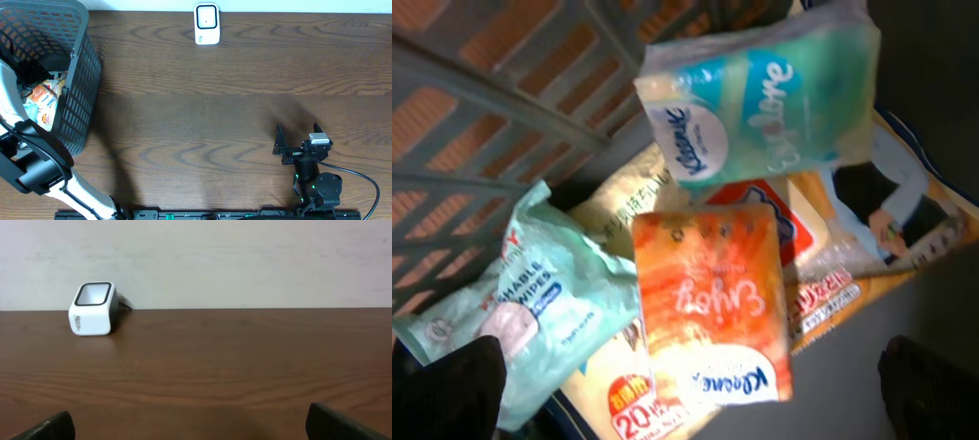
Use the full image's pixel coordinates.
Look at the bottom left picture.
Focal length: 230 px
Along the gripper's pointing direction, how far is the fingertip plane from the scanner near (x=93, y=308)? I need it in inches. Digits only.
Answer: 15
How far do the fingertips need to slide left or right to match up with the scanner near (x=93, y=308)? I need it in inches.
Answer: 8 to the left
